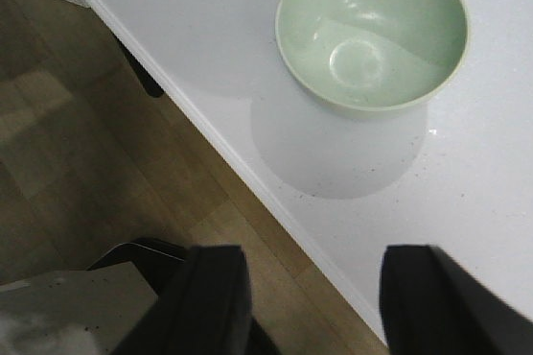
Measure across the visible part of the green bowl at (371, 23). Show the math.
Physical span: about 12.8 cm
Edges: (276, 29), (466, 29)
Span in the image = 466 - 276 = 190 px
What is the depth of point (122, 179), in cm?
123.1
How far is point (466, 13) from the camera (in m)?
0.319
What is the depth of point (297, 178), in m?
0.351
